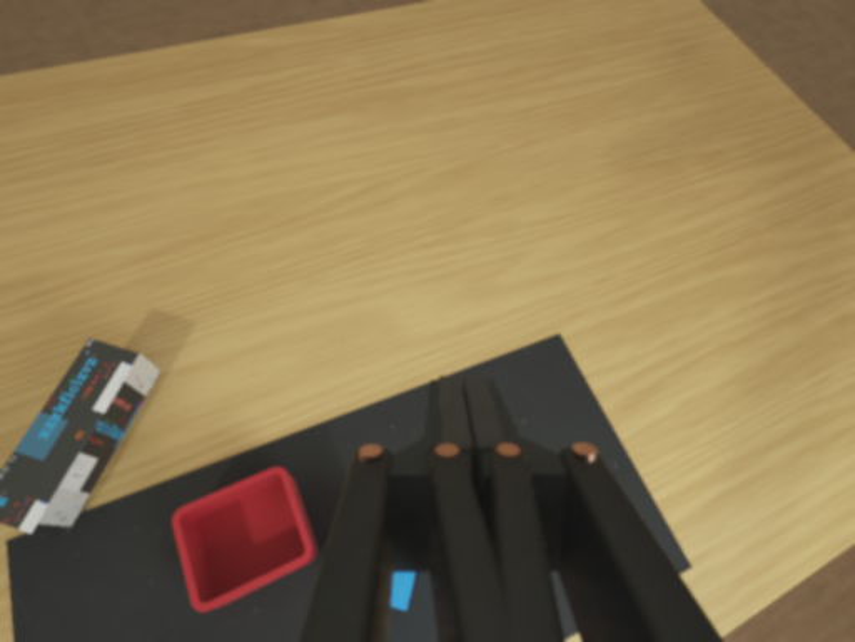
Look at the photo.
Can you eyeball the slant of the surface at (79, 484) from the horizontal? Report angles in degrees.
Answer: 90
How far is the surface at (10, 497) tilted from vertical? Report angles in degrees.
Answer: 90
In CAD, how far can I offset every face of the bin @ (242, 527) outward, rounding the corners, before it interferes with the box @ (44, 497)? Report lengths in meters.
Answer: 0.099
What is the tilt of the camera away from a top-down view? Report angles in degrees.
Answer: 26
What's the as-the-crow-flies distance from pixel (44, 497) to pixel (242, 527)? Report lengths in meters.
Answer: 0.162
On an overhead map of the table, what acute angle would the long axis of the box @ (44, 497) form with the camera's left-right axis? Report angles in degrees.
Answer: 74
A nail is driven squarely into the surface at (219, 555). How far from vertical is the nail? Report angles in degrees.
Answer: 0
